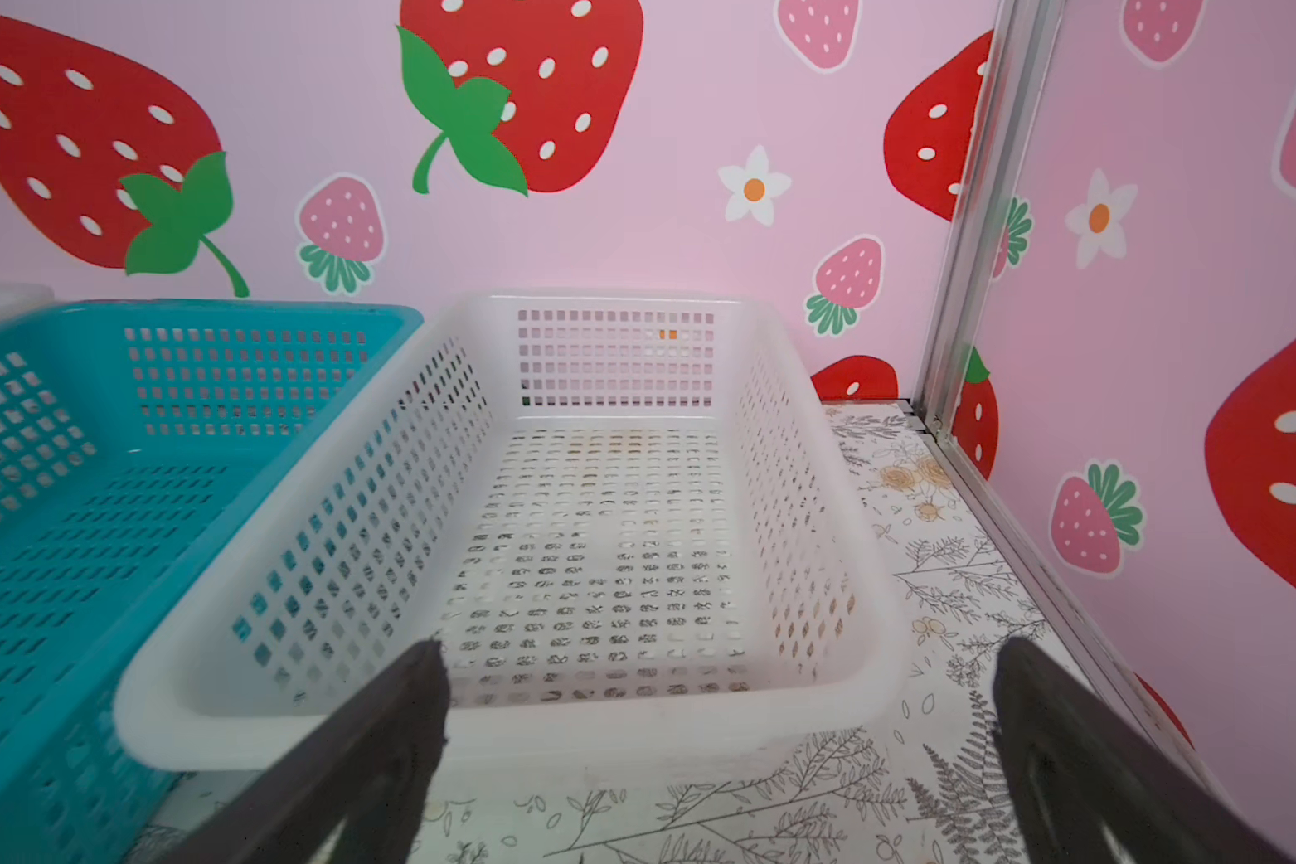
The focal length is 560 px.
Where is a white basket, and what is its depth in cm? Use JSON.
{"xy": [573, 495], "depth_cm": 40.2}
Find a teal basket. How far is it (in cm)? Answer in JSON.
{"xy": [125, 422], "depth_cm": 40.8}
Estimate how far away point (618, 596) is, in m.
0.33
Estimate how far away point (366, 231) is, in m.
0.47
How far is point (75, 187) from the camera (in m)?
0.43
